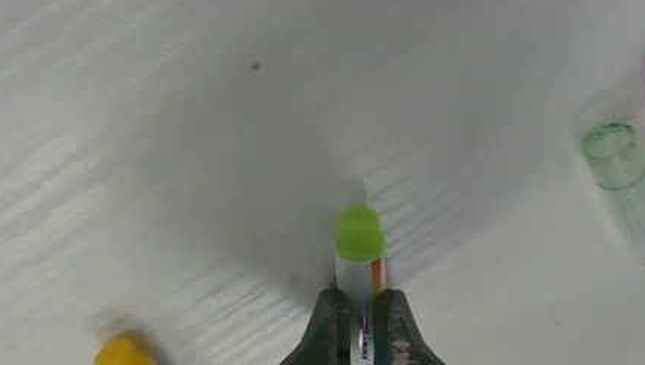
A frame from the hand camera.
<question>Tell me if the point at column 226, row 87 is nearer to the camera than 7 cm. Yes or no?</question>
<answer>No</answer>
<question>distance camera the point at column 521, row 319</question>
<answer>16.6 cm</answer>
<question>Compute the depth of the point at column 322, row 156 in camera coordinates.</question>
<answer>13.1 cm</answer>
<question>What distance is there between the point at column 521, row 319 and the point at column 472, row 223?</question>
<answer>3.7 cm</answer>
